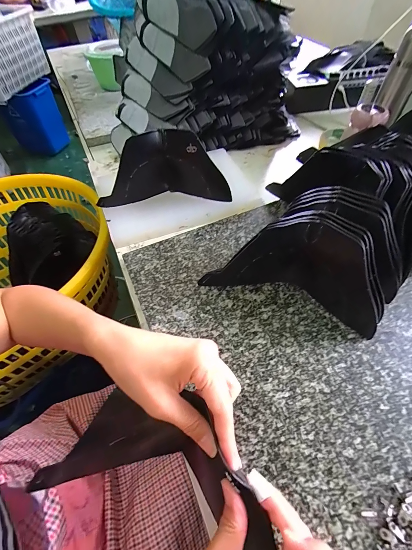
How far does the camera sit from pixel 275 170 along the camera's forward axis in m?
0.640

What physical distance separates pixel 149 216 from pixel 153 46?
38.2 cm

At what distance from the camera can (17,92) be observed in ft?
6.561

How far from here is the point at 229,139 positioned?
0.664m

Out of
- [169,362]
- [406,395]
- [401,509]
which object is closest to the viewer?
[169,362]

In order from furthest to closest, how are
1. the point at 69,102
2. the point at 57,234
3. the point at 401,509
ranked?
the point at 69,102 → the point at 57,234 → the point at 401,509

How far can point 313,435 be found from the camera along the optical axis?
0.300m

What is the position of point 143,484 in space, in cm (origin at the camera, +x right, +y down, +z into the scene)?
(-9.1, 30.4, 39.2)

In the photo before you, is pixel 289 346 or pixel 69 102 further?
pixel 69 102

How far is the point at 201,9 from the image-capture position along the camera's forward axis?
1.674ft

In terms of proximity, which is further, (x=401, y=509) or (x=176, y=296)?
(x=176, y=296)

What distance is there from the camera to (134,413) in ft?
0.842

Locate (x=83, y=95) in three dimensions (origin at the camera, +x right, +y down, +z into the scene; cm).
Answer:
(-44.0, -64.1, 96.2)

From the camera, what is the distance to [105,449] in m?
0.254

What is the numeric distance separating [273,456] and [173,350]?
0.184 m

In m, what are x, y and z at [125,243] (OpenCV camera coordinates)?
(-0.147, -0.058, 0.493)

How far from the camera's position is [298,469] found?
0.283m

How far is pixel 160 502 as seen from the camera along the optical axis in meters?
0.366

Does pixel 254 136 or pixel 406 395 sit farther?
pixel 254 136

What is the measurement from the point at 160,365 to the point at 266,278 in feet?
0.819

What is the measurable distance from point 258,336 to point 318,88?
0.823 m

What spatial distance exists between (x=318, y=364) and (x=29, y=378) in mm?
640

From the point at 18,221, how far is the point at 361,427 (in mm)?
838
